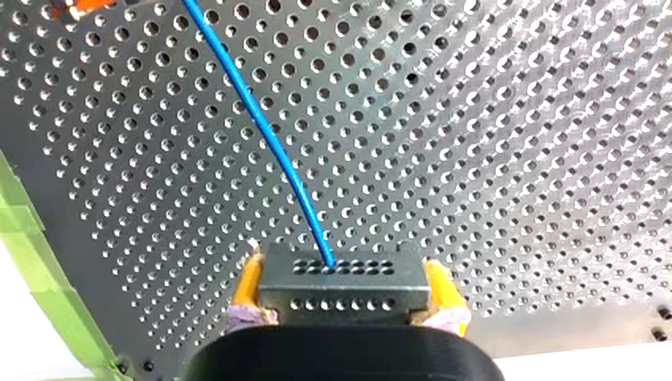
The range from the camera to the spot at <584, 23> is 298 mm.
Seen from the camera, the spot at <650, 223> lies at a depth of 382 mm.
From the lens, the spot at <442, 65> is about 315 mm away.
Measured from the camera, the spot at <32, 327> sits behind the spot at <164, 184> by 97 mm.
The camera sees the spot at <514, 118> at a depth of 334 mm.
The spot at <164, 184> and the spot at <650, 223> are 385 mm apart.
